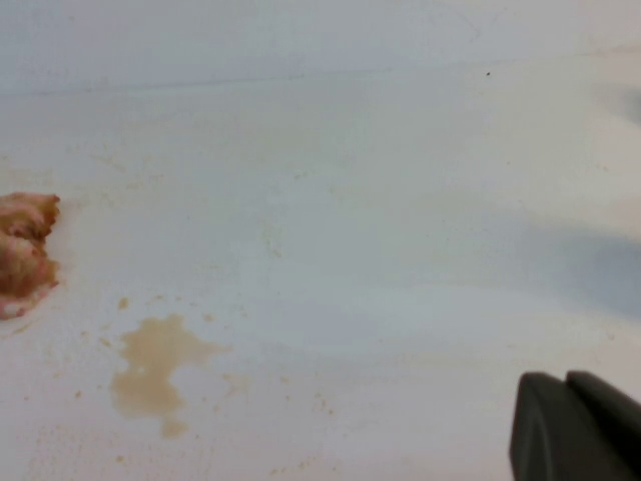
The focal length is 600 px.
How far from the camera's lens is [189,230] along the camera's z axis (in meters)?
0.381

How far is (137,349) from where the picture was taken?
310 millimetres

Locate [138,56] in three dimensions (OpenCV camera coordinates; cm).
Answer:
(-14.8, -16.4, 52.1)

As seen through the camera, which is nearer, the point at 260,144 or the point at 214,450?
the point at 214,450

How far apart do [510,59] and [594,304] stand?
11.92 inches

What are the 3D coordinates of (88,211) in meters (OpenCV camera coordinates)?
(-0.147, -0.023, 0.399)

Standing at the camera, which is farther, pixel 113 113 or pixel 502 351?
pixel 113 113

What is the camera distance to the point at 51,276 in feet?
1.125

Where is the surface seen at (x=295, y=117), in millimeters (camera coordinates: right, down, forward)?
(-13, -104, 486)

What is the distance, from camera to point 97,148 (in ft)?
1.497

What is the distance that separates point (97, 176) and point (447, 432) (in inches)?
11.62

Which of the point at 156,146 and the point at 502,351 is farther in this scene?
the point at 156,146

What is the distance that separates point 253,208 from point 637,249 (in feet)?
0.769

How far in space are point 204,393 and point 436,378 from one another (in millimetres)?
111

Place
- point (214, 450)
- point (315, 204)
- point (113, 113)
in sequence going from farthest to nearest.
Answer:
point (113, 113), point (315, 204), point (214, 450)

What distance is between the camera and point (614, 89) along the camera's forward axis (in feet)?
1.663

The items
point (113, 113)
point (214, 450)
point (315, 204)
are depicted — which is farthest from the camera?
point (113, 113)

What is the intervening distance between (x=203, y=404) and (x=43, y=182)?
230 mm

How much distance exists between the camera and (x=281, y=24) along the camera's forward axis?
52.1cm

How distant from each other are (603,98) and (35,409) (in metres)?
0.465

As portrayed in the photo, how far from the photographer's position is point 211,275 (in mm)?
350

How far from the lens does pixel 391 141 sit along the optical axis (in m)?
0.456

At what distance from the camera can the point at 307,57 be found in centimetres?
53.8
